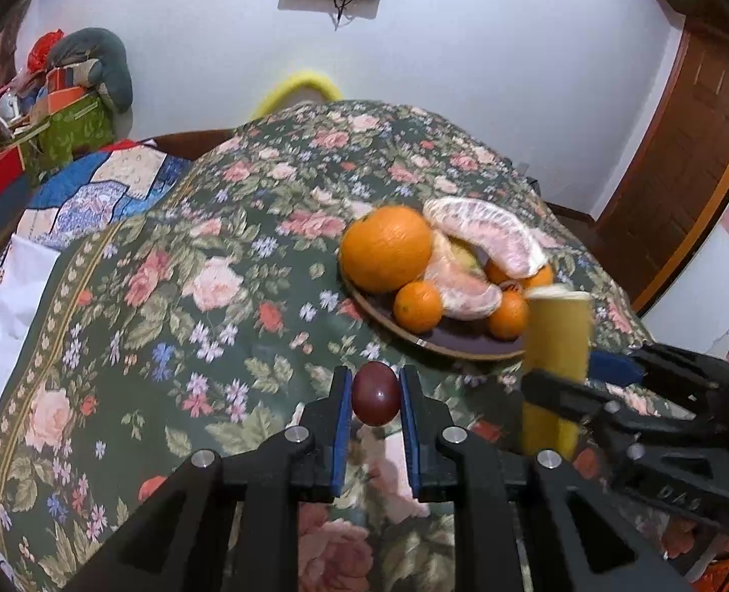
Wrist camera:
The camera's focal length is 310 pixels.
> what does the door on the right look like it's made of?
brown wood
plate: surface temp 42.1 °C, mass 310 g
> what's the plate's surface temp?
42.1 °C
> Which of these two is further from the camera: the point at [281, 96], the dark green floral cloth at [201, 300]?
Given the point at [281, 96] and the dark green floral cloth at [201, 300], the farther one from the lens is the point at [281, 96].
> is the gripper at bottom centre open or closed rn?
It's closed on a small dark red oval object.
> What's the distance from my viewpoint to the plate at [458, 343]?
The image puts the plate at [458, 343] at a depth of 8.4 in.
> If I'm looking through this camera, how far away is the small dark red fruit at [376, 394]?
The camera sees the small dark red fruit at [376, 394] at a depth of 4.2 in.
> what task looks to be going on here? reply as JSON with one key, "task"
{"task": "picking up food items, probably to put them on the plate"}
